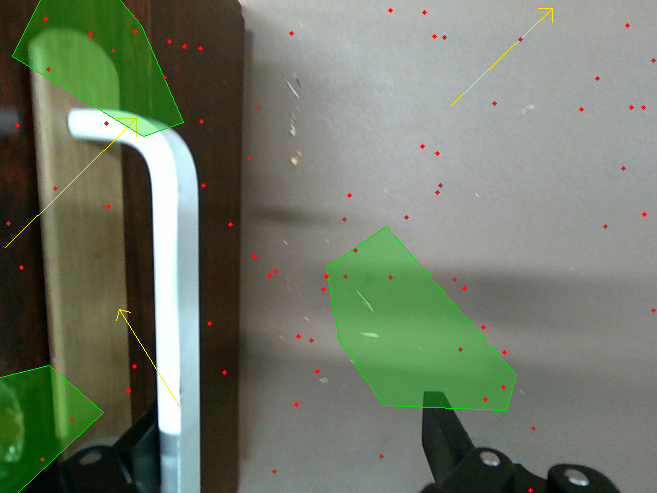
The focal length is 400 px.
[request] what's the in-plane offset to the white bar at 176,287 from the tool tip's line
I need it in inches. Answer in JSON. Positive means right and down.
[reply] {"right_in": -1.4, "down_in": -2.2}
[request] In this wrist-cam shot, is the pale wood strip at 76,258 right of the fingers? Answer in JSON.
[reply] {"result": false}
